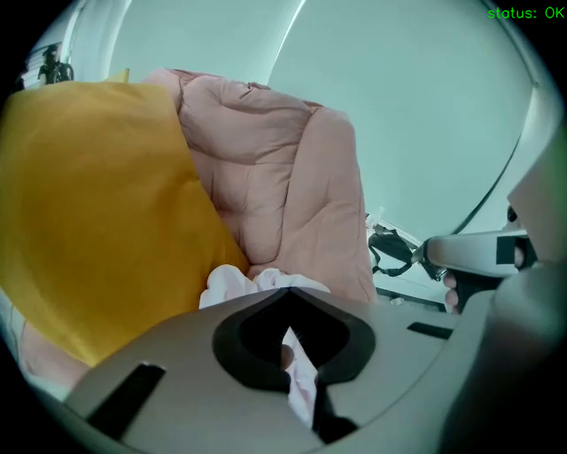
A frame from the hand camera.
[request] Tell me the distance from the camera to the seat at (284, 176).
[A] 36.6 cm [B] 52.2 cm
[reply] A
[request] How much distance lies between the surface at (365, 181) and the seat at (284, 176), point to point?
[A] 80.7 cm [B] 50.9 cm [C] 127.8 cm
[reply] B
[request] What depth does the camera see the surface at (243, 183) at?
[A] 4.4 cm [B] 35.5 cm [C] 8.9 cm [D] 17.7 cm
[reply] B
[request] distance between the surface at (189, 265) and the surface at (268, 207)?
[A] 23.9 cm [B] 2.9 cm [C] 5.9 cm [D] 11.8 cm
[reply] A
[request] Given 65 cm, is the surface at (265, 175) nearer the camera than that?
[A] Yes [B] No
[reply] A
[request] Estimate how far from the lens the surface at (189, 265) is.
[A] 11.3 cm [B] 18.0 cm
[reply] B
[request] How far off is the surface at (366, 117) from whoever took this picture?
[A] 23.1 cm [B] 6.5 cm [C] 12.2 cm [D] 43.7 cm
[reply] D
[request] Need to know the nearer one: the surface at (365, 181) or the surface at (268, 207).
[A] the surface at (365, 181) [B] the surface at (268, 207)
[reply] B
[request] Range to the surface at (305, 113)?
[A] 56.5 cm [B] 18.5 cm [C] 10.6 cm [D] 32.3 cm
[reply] D
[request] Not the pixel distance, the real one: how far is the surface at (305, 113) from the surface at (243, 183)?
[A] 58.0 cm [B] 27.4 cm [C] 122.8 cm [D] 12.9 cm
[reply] B
